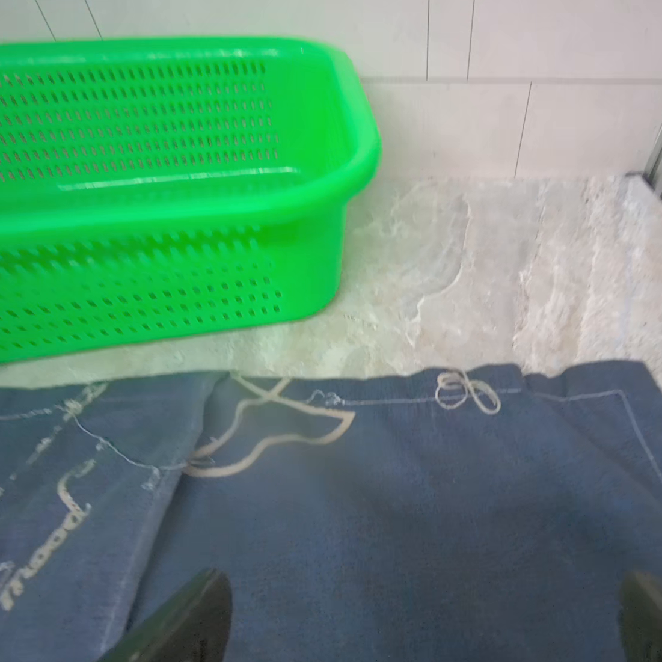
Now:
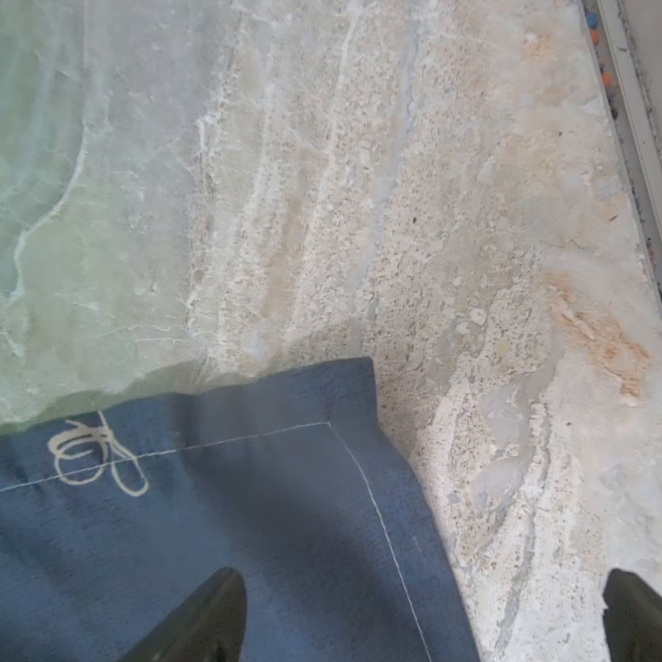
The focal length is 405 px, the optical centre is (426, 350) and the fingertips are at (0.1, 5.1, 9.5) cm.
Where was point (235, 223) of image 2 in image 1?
[540, 310]
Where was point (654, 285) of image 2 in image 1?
out of view
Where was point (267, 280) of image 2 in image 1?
[560, 335]
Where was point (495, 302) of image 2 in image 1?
out of view
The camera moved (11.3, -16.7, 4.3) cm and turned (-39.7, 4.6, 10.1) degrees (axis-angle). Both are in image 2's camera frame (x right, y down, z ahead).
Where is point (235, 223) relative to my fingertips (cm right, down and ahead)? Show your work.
Match in image 1: (540, 310)
Lens distortion: small
With the camera's turn undone = (540, 310) rotated by (39.7, -4.6, -10.1) degrees = (501, -82)
Disparity in y = -82 − 223 = -305 px
Pixels from centre = -82 − 350 = -432 px
Depth = (focal length × move down − pixels from centre × move ahead) ÷ disparity = (405 × (-16.7) − (-432) × 4.3) ÷ (-305) = (-6763.5 − (-1857.6)) ÷ (-305) = -4905.9 ÷ (-305) = 16.1 cm
Right of the camera ≈ -7.6 cm
Down from the camera ≈ -4.7 cm
From the fingertips = (right, down, depth) − fingertips = (-7.6, -4.7, 16.1) − (0.1, 5.1, 9.5) = (-7.7, -9.8, 6.6) cm
Between the fingers? no
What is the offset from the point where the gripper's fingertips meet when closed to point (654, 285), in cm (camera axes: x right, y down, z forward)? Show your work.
Match in image 1: out of view, so can't triangulate
Depth ≈ 16.3 cm
Right of the camera ≈ 9.2 cm
Down from the camera ≈ -2.4 cm
From the fingertips = (right, down, depth) − fingertips = (9.2, -2.4, 16.3) − (0.1, 5.1, 9.5) = (9.1, -7.5, 6.8) cm
Between the fingers? no
